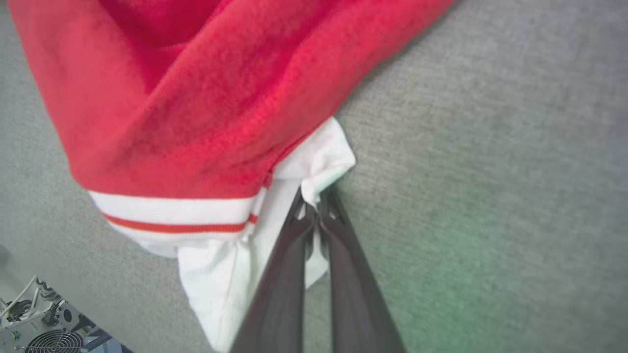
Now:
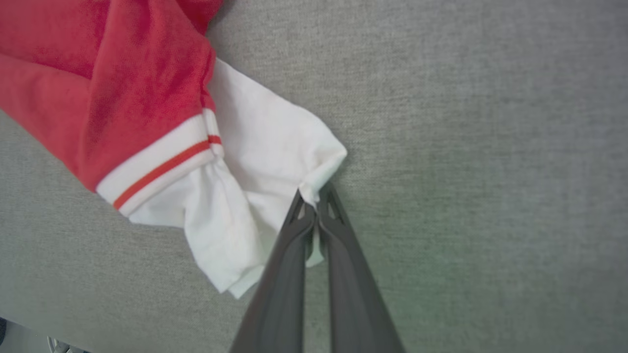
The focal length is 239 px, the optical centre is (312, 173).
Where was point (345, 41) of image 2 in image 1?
[568, 166]
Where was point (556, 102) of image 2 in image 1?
out of view
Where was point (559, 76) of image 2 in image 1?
out of view
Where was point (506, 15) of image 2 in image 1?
out of view
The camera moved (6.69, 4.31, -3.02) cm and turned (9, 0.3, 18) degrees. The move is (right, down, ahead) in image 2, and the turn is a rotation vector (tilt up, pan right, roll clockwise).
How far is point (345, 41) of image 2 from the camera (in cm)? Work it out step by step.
In image 1: (568, 166)
Lens distortion: too large to triangulate
Depth ~ 10.7 cm
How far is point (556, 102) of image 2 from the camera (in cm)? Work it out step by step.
In image 1: out of view, so can't triangulate
Depth ~ 8.8 cm
